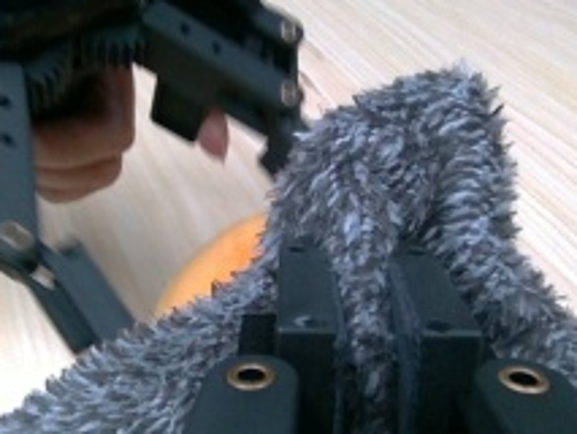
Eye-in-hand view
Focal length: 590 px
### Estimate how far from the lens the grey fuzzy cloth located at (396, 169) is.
roughly 0.10 metres

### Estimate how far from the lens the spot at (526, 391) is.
roughly 0.06 metres

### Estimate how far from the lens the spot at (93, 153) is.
roughly 0.19 metres

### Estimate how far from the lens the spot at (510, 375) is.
roughly 0.07 metres

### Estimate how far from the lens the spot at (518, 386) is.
roughly 0.07 metres

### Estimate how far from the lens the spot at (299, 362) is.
roughly 0.07 metres

